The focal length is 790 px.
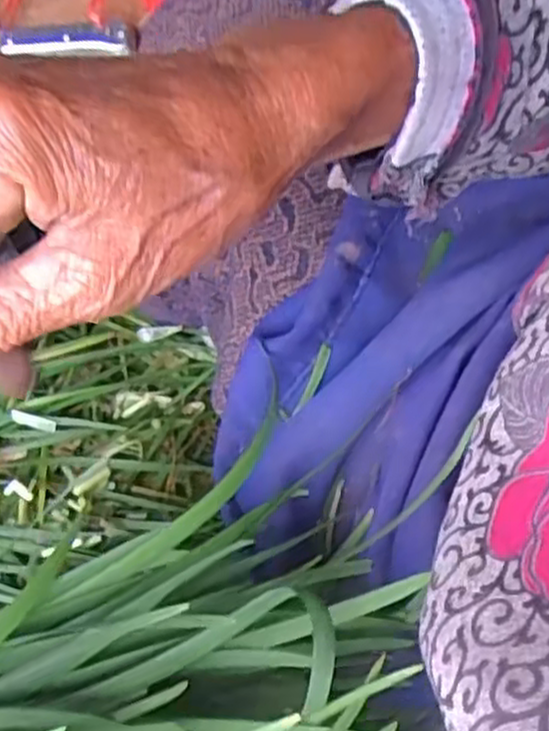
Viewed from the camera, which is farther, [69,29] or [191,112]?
[69,29]

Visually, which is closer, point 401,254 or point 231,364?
point 401,254

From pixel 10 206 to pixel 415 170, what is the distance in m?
0.149

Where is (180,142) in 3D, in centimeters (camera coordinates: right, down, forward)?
(-2.4, -5.8, 20.6)

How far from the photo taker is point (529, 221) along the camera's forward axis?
37.4cm

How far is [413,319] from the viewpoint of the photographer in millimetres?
358

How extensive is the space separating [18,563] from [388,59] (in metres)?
0.490

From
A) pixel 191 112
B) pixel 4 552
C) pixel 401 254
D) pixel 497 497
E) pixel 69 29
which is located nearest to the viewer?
pixel 191 112

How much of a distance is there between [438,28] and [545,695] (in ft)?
0.621

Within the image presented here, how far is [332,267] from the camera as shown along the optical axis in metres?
0.365

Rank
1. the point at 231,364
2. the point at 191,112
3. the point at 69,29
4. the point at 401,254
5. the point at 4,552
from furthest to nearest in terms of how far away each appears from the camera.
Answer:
the point at 69,29 > the point at 4,552 > the point at 231,364 > the point at 401,254 > the point at 191,112

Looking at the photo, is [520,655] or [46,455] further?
[46,455]

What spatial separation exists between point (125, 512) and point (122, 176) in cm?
45.5

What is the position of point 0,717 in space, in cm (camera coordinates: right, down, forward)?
(-9.0, 11.6, 26.1)

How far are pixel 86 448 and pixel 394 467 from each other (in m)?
0.381

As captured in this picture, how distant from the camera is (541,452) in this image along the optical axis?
9.28 inches

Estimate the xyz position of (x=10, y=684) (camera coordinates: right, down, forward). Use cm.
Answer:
(-9.1, 11.1, 27.5)

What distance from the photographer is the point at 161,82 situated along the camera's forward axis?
211 millimetres

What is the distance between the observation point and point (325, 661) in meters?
0.256

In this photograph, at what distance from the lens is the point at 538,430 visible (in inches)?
9.52

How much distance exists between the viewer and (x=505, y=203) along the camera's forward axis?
0.387m

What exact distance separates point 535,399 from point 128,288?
0.422 feet

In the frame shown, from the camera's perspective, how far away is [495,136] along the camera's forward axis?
0.908ft
